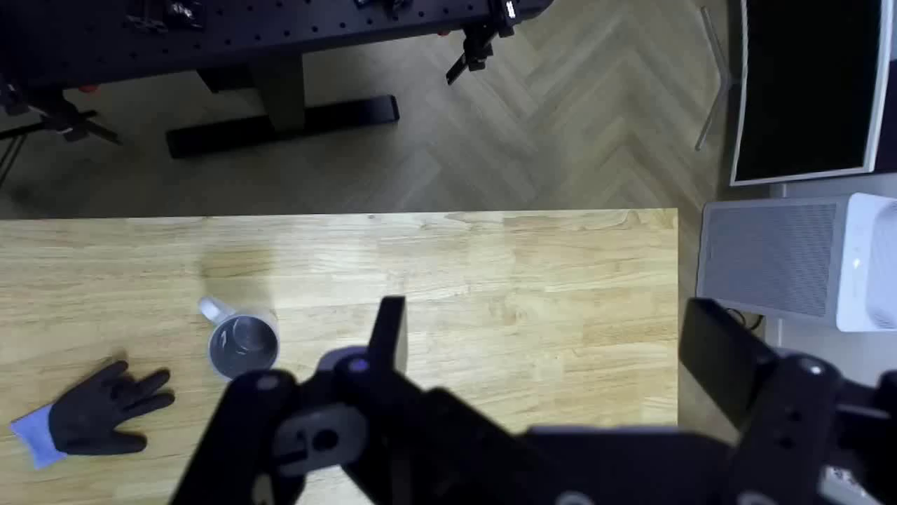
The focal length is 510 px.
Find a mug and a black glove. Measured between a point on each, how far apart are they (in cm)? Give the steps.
Mug: pixel (243, 346), depth: about 72.9 cm
Black glove: pixel (106, 414), depth: about 68.8 cm
Offset across the image: about 18.7 cm
Depth offset = 72.9 - 68.8 = 4.1 cm
Straight-line distance = sqrt(offset across the image^2 + depth offset^2) = sqrt(18.7^2 + 4.1^2) = 19.1 cm
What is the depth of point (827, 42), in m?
1.47
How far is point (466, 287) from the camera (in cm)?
83.5
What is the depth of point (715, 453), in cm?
9.1
